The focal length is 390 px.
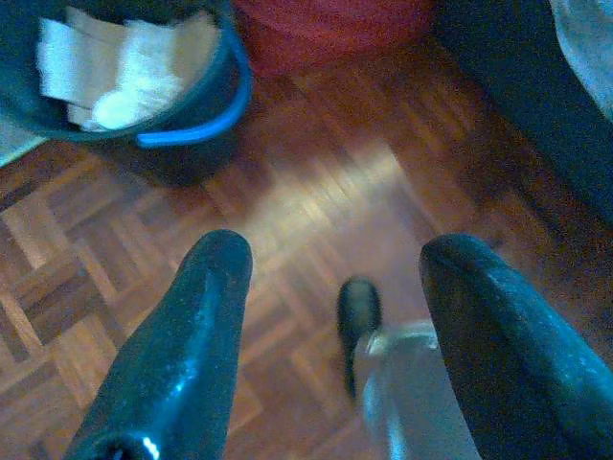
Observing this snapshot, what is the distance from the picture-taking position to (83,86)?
1.865ft

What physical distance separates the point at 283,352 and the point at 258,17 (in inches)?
21.35

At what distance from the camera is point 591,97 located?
521 mm

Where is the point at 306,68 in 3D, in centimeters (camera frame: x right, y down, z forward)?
(-0.1, -30.3, 73.0)

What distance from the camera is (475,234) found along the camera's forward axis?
26.30 inches

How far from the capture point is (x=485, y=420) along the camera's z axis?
0.070 m

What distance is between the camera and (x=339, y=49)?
2.270ft

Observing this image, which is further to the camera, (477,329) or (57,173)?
(57,173)

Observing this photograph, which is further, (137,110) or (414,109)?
(414,109)

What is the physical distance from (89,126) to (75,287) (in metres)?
0.307

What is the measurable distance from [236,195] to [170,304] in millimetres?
644

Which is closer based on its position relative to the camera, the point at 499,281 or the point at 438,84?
the point at 499,281

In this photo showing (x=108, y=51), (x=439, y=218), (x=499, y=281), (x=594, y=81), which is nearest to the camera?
(x=499, y=281)

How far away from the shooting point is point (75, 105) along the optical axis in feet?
1.846

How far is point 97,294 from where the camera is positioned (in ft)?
2.214

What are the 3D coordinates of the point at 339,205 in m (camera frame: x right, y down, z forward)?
(0.056, -0.040, 0.686)

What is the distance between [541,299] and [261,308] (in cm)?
61.4

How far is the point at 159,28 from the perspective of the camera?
0.595m

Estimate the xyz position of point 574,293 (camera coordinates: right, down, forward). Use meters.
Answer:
(0.455, 0.112, 0.649)

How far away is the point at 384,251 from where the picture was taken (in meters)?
0.669

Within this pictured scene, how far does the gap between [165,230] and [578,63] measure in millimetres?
676

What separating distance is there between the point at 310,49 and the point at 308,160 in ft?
0.633

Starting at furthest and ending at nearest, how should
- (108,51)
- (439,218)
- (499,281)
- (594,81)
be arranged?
(439,218) → (108,51) → (594,81) → (499,281)
